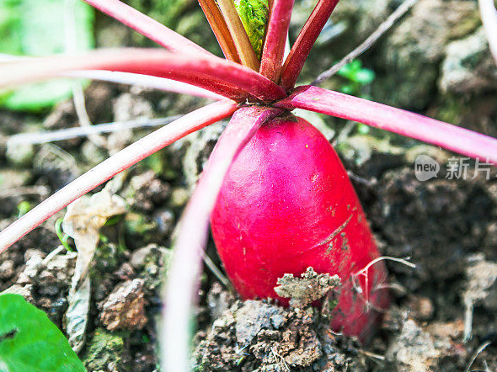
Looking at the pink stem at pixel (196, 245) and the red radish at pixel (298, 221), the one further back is the red radish.
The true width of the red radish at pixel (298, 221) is 5.6 centimetres.
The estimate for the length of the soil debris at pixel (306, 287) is 2.5 centimetres.
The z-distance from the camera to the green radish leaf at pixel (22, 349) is 22.0 centimetres.
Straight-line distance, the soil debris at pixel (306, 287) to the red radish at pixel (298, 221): 2.7 centimetres.
